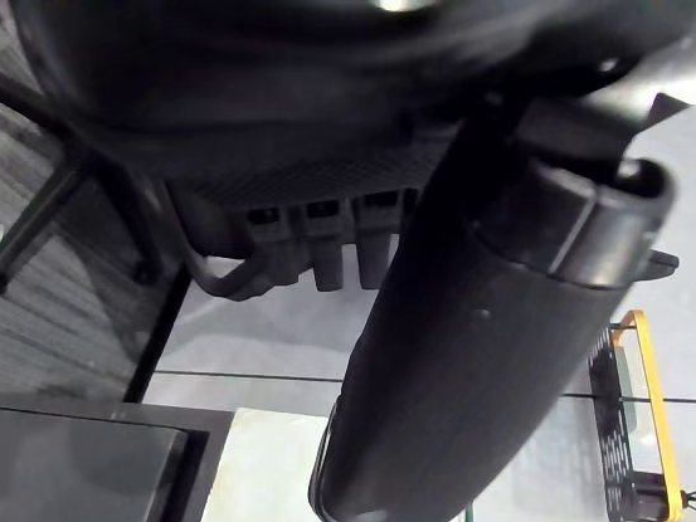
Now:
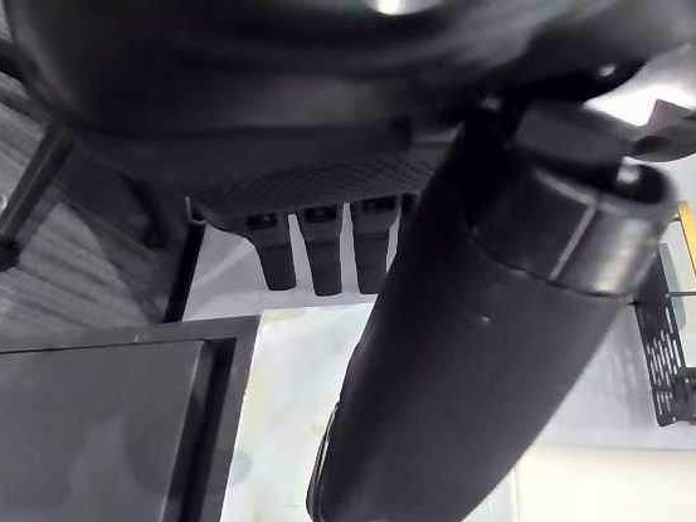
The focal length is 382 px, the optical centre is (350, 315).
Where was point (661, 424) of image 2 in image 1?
[611, 520]
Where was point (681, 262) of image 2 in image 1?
[635, 369]
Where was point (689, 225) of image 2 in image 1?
[643, 334]
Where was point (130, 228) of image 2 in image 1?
[122, 264]
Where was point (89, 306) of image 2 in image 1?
[69, 338]
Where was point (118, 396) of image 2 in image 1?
[88, 480]
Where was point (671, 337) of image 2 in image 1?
[622, 439]
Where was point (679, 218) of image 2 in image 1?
[634, 326]
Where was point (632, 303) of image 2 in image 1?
[591, 395]
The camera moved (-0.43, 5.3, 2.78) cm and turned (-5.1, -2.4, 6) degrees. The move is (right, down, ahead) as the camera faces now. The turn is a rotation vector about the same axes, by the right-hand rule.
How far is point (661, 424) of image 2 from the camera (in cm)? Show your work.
Match in image 1: (611, 520)
Lens distortion: small
With the camera's turn undone = (611, 520) rotated by (5.1, 2.4, -6) degrees = (642, 455)
Parallax in y = 455 - 424 = 31 px
Pixels from centre = 455 - 315 = 140 px
Depth = (focal length · move down - pixels from centre · move ahead) / parallax = (382 · 5.3 - 140 · 2.78) / 31 = (2024.6 - 389.2) / 31 = 1635.4 / 31 = 52.8 cm
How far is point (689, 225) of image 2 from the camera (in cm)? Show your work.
Match in image 1: (643, 334)
Lens distortion: small
With the camera's turn undone = (643, 334) rotated by (5.1, 2.4, -6) degrees = (669, 267)
Parallax in y = 267 - 225 = 42 px
Pixels from centre = 267 - 315 = -48 px
Depth = (focal length · move down - pixels from centre · move ahead) / parallax = (382 · 5.3 - (-48) · 2.78) / 42 = (2024.6 - (-133.44)) / 42 = 2158.04 / 42 = 51.4 cm
